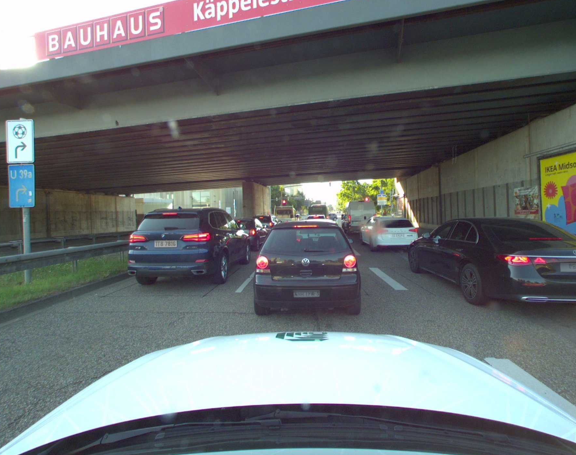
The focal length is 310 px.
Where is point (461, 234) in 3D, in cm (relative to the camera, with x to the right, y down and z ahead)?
(330, 14, 589)

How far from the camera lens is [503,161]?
1319cm

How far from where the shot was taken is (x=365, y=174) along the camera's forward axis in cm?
3088

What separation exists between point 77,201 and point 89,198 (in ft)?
5.74

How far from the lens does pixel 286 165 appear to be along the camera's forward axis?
23093 mm

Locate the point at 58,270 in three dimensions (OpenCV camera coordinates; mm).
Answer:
(-6132, 1125, 8672)

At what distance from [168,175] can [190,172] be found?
283 cm

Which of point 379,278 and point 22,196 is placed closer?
point 379,278

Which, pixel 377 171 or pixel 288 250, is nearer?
pixel 288 250

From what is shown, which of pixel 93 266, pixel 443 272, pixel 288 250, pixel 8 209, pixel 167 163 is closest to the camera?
pixel 288 250

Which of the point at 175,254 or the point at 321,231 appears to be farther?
the point at 175,254

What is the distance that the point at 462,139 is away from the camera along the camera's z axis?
16058 mm

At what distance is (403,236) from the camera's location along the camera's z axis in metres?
12.1

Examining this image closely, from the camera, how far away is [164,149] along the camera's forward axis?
16.0m

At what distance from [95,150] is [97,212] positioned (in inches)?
977

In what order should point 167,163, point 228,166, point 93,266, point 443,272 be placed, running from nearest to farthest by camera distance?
point 443,272
point 93,266
point 167,163
point 228,166

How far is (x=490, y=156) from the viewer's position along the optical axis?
14225 millimetres

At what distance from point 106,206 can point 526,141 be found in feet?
135

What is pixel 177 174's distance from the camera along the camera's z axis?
24.9 m

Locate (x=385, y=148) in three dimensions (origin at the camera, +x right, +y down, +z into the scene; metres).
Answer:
(5.57, -4.43, 17.56)

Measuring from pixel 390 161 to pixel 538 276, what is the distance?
19.2 metres

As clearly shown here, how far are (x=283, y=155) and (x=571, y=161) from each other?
43.3 feet

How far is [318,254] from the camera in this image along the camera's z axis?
450cm
